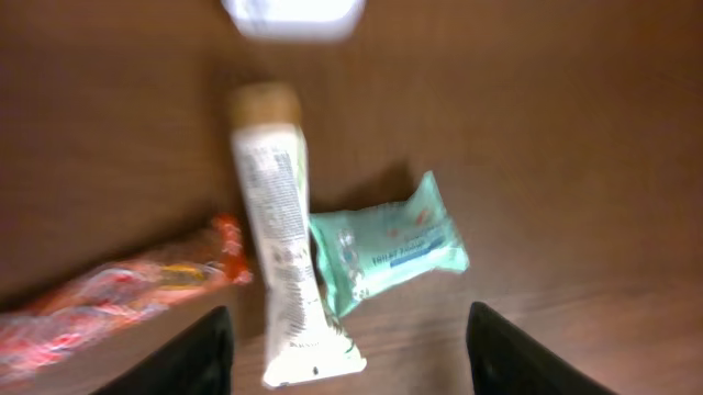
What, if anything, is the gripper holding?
The gripper does not appear to be holding anything.

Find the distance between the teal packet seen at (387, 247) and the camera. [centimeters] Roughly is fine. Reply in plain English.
It's 29 centimeters away.

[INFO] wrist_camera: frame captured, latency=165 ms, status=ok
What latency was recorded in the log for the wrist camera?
The recorded latency was 165 ms.

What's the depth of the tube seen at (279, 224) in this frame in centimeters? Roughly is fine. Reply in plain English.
Approximately 25 centimeters.

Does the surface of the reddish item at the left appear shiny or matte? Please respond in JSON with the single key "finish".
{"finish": "shiny"}

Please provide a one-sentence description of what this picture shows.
The picture shows a blurry view of a brown surface bearing a white tube with a tan cap, a teal packet, a shiny reddish wrapper and part of a white object, with two dark gripper fingers at the lower edge.

